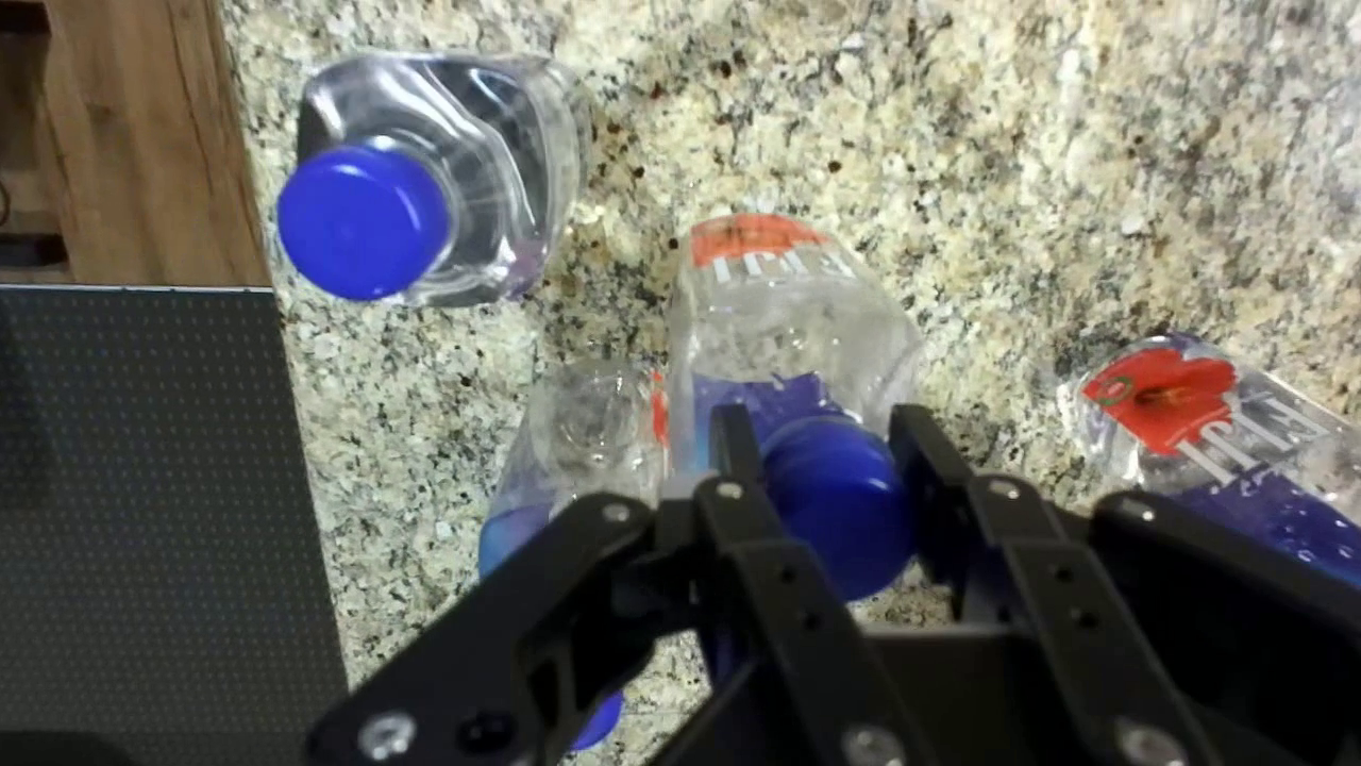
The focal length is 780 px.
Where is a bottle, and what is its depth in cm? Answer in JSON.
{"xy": [432, 187], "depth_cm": 15.9}
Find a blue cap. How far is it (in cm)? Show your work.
Location: (366, 221)
Endpoints: (316, 284), (406, 156)
Size in pixels = sqrt((406 - 316)^2 + (284 - 156)^2) = 156 px
True size: about 3.1 cm
Depth = focal length * true size / size in pixels = 780 * 3.1 / 156 = 15.5 cm
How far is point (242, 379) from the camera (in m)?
1.269
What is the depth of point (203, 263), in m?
1.194
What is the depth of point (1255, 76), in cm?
31.5
